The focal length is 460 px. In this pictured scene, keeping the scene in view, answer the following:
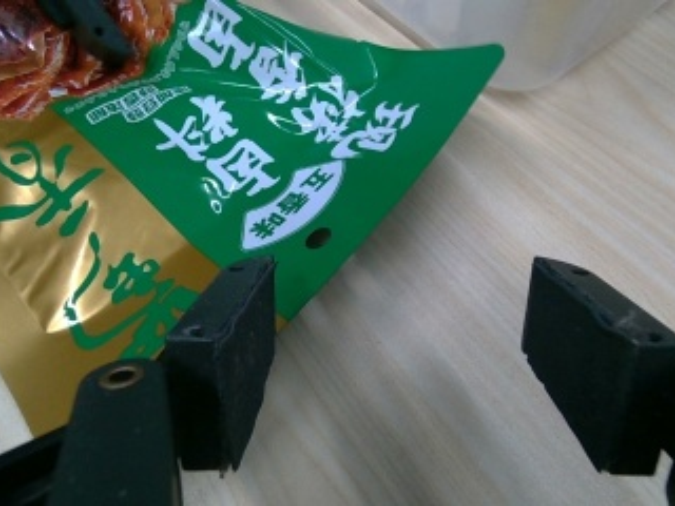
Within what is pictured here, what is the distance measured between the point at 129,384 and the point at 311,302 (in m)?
0.08

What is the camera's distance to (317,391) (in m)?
0.13

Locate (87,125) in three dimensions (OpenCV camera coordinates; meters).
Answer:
(-0.085, -0.043, 0.158)

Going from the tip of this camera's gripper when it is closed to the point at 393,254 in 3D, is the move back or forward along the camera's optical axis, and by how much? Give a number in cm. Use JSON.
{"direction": "forward", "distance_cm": 3.3}

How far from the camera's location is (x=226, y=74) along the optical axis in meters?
0.17

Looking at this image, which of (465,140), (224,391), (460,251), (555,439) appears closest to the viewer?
(224,391)

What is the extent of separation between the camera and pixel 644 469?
0.07 m

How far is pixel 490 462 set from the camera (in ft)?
0.38

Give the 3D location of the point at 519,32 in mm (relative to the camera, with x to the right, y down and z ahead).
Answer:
(59, -71, 145)

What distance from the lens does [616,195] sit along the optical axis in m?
0.15

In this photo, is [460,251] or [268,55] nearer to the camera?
[460,251]

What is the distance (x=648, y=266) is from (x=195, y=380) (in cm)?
14.2

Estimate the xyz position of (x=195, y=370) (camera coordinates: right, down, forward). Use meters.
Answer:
(-0.020, 0.017, 0.066)

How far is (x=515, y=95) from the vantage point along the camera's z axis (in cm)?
17.8

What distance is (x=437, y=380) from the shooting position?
126 mm

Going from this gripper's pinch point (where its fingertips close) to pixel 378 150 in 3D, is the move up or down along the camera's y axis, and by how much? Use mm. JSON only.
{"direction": "up", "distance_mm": 40}

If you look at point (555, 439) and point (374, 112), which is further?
point (374, 112)

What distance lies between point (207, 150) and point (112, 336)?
6.5 centimetres

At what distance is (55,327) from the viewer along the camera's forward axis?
13.3 cm

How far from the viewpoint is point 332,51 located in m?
0.17

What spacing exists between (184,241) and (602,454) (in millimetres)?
119

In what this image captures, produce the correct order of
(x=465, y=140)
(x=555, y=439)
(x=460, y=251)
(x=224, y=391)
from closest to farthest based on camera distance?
(x=224, y=391), (x=555, y=439), (x=460, y=251), (x=465, y=140)

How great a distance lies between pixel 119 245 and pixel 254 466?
7.6 centimetres

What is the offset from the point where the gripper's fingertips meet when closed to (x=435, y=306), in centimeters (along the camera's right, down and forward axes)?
(1.6, 1.0, 2.5)

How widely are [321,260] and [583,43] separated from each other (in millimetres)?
125

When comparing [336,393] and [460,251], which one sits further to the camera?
[460,251]

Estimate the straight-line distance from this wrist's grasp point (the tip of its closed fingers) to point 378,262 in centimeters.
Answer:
3.2
